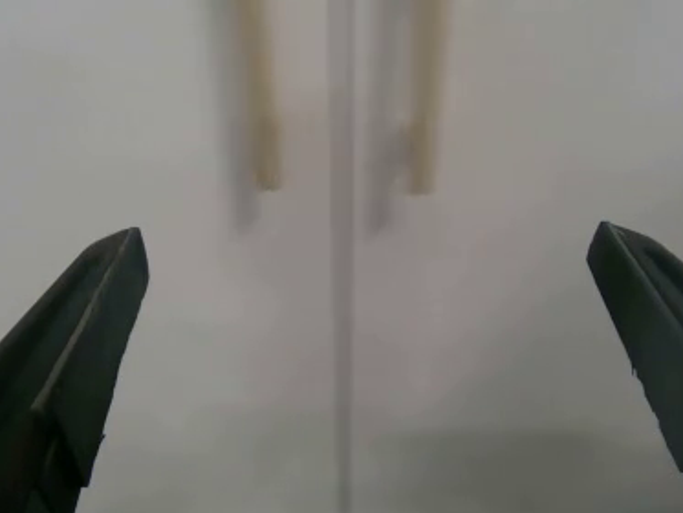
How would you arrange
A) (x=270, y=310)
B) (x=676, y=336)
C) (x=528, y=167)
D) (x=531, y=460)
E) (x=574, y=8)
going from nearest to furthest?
(x=676, y=336) < (x=574, y=8) < (x=528, y=167) < (x=270, y=310) < (x=531, y=460)

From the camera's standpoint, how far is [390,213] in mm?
351

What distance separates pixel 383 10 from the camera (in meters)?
0.274

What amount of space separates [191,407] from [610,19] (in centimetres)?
39.8

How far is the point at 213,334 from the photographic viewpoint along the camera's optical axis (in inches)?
16.61

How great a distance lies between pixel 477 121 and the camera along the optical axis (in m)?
0.312

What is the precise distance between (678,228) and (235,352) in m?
0.306

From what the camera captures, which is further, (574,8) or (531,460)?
(531,460)

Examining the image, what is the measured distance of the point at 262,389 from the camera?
0.466 m

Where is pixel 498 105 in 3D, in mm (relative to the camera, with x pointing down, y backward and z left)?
(-77, -306, -80)

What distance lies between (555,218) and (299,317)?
17.9 centimetres

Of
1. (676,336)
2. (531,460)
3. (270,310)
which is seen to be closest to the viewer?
(676,336)

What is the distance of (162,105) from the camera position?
30.5 centimetres

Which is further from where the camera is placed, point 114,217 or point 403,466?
point 403,466

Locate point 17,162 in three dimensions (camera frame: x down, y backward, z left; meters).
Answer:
(-0.053, -0.326, 0.181)

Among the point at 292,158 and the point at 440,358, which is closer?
the point at 292,158

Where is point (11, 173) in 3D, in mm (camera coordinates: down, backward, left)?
(-47, -330, 187)

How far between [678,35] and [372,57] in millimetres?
145

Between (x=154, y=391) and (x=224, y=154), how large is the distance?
232 mm

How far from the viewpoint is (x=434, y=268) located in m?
0.381

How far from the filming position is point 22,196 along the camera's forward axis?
341mm

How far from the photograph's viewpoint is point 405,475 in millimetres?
562

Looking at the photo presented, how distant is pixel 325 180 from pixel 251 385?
0.665 ft
